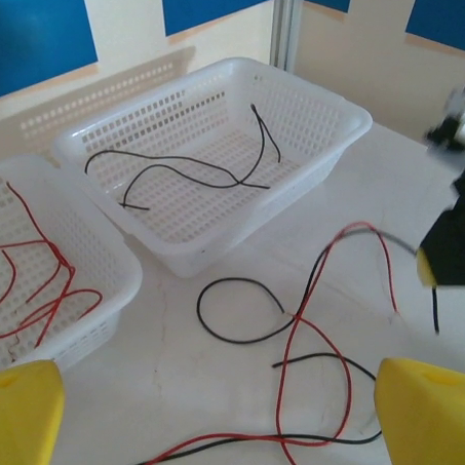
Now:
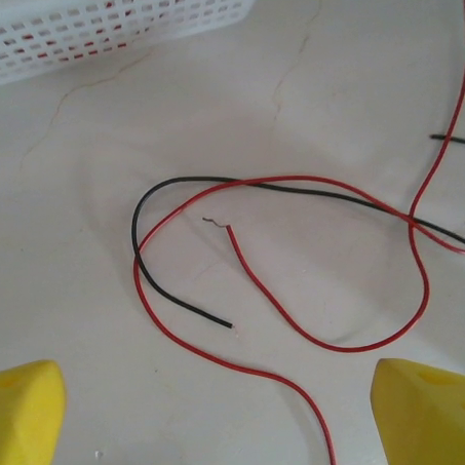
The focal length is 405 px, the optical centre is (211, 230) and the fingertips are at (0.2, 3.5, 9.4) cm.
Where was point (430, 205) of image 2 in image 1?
[291, 419]
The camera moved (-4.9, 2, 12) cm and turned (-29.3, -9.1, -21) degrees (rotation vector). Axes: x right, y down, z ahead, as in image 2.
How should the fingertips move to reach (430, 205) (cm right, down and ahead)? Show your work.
Same point in image 1: (291, 419)
Lens distortion: small
With the camera's turn undone = (291, 419) rotated by (29.3, 9.1, 21) degrees = (315, 232)
Shift in x = 315 - 430 = -115 px
Pixels from centre = 315 - 211 = 104 px
Depth = (focal length * move right - pixels from centre * move ahead) / shift = (405 * (-4.9) - 104 * 12) / (-115) = (-1984.5 - 1248) / (-115) = -3232.5 / (-115) = 28.1 cm
Right of the camera ~ 15.4 cm
Down from the camera ~ -1.7 cm
From the fingertips = (right, down, depth) - fingertips = (15.4, -1.7, 28.1) - (0.2, 3.5, 9.4) = (15.2, -5.2, 18.7) cm
If I closed now, would that point be between the fingertips? no
